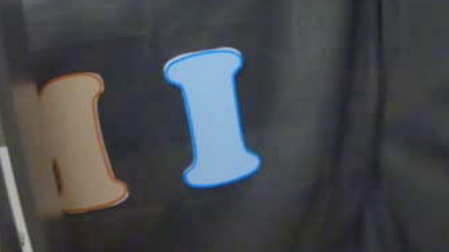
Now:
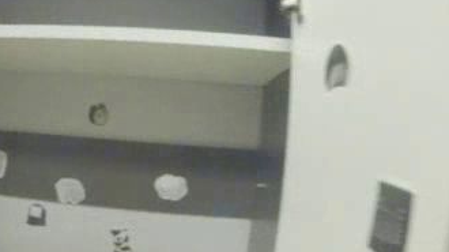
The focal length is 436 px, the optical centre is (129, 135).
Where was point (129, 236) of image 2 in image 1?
out of view
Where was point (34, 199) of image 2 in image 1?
out of view
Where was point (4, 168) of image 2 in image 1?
out of view
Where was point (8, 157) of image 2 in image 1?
out of view
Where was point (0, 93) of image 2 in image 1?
out of view
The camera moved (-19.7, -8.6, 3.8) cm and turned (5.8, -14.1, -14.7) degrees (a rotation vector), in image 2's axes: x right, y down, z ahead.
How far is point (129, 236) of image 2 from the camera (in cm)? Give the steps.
Match in image 1: out of view, so can't triangulate
Depth ~ 72.0 cm
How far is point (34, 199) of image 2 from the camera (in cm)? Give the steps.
Match in image 1: out of view, so can't triangulate
Depth ~ 74.9 cm
